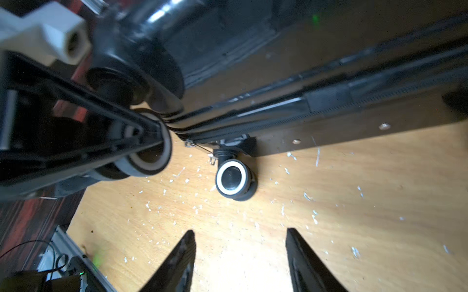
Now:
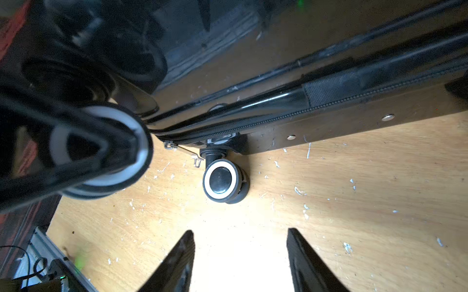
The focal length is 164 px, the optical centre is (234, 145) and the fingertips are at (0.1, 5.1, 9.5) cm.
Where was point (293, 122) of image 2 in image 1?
[296, 127]
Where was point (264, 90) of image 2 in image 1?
[272, 97]
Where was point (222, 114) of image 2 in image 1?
[235, 116]
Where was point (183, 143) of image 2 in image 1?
[200, 143]
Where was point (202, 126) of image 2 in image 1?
[218, 127]
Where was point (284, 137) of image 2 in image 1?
[289, 141]
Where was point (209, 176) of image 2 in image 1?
[221, 175]
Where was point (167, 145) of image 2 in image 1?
[187, 143]
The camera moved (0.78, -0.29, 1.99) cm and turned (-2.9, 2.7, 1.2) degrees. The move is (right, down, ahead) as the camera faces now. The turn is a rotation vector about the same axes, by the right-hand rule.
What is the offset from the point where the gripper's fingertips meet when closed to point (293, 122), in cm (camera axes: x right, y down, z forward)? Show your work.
In image 1: (296, 127)
Lens distortion: small
With the camera's turn undone = (296, 127) rotated by (2.9, -2.7, -1.2) degrees = (287, 118)
Parallax in x = 287 - 293 = -6 px, too small to triangulate
Depth by eye ~ 15.3 cm
Right of the camera = (x - centre x) * depth / focal length = (293 - 234) * 15.3 / 164 = 5.5 cm
Down from the camera = (y - centre y) * depth / focal length = (122 - 145) * 15.3 / 164 = -2.1 cm
From the fingertips = (right, down, depth) - fingertips = (5.5, -2.1, 15.3) - (0.1, 5.1, 9.5) = (5.4, -7.2, 5.8) cm
Is that point where the fingertips would close? no
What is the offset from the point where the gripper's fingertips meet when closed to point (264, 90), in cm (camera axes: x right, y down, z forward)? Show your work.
In image 1: (272, 97)
Lens distortion: small
With the camera's turn undone = (272, 97) rotated by (2.9, -2.7, -1.2) degrees = (263, 88)
Parallax in y = 88 - 90 = -2 px, too small to triangulate
Depth by eye ~ 12.0 cm
Right of the camera ~ 2.2 cm
Down from the camera ~ -3.7 cm
From the fingertips = (right, down, depth) - fingertips = (2.2, -3.7, 12.0) - (0.1, 5.1, 9.5) = (2.1, -8.8, 2.5) cm
Is that point where the fingertips would close? no
